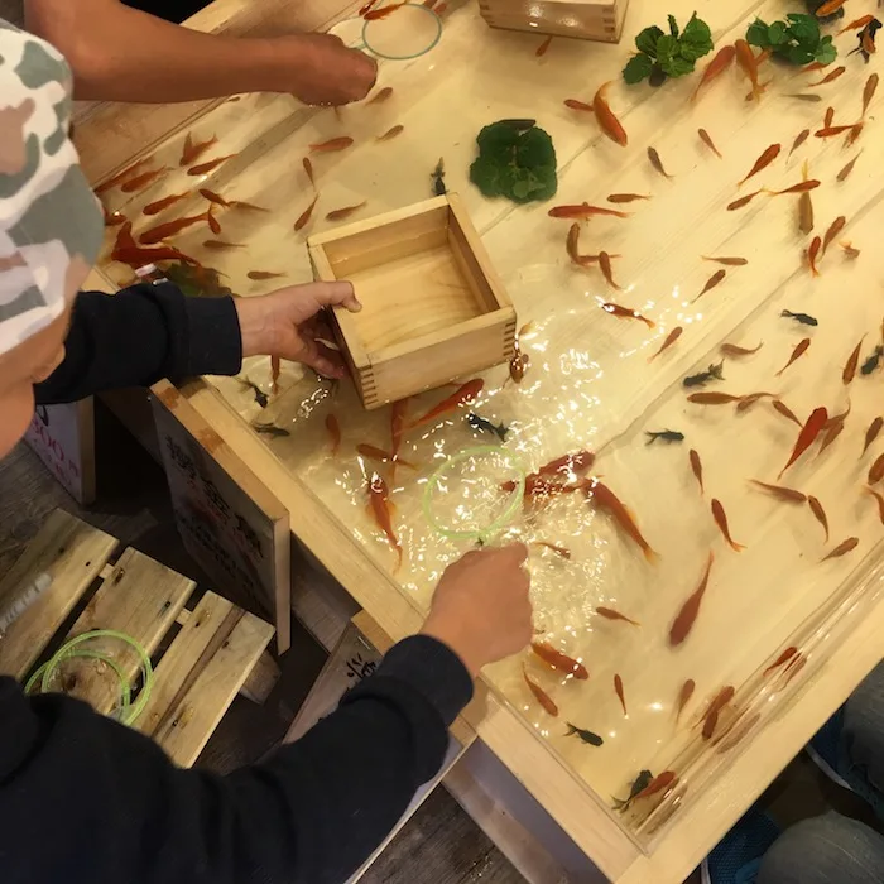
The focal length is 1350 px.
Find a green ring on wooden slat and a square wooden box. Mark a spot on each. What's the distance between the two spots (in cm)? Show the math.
Green ring on wooden slat: pixel (99, 654), depth ~ 122.3 cm
Square wooden box: pixel (416, 299), depth ~ 130.8 cm
Difference in the image plane ~ 43.7 cm
Depth difference = 130.8 - 122.3 = 8.5 cm
Distance = sqrt(difference in the image plane**2 + depth difference**2) = sqrt(43.7**2 + 8.5**2) = 44.5 cm
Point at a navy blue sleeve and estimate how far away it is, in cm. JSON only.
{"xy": [143, 341], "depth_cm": 116.0}
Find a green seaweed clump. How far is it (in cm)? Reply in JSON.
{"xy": [515, 162], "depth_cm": 143.7}
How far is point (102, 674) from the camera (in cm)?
121.6
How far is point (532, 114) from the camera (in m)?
1.499
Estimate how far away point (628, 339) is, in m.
1.381
